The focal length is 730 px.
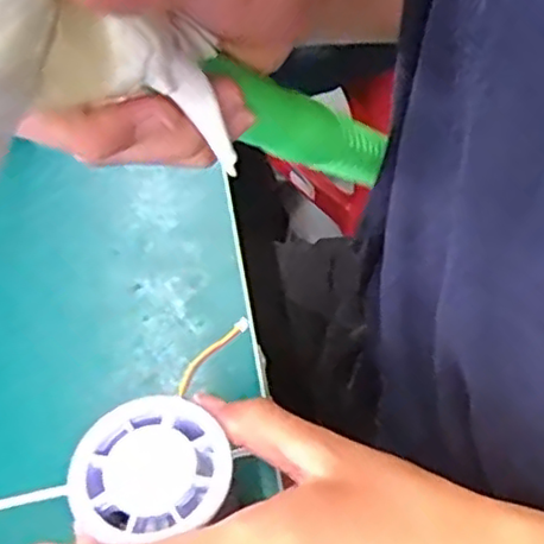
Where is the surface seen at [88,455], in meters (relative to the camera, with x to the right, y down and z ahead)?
(-0.066, 0.068, 0.283)

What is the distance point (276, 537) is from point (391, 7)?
22.4cm

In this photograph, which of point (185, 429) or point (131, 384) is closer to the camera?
point (185, 429)

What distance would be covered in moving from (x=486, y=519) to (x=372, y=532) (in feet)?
0.16

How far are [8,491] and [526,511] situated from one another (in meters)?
0.22

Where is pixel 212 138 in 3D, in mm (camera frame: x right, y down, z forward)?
(-17, -40, 226)

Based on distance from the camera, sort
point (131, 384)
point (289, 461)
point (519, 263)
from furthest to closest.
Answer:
1. point (131, 384)
2. point (289, 461)
3. point (519, 263)

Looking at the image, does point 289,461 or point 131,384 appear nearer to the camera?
point 289,461

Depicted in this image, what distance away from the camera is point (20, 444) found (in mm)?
346

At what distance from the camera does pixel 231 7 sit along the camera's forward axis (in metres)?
0.21

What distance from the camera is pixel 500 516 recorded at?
0.27 meters

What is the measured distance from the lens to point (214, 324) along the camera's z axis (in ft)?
1.22

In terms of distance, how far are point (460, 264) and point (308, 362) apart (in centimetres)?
26.6

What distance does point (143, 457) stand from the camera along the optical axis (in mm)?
281

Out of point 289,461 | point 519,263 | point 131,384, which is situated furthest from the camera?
point 131,384

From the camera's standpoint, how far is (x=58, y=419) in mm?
351

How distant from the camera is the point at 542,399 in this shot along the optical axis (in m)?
0.27

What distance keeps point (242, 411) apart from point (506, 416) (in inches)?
4.24

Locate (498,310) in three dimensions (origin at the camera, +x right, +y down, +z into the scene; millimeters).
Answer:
(86, 15, 269)

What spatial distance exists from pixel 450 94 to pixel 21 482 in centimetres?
24.6

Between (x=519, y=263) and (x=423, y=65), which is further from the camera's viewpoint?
(x=423, y=65)

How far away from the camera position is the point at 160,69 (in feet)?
0.67

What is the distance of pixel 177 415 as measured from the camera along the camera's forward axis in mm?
291
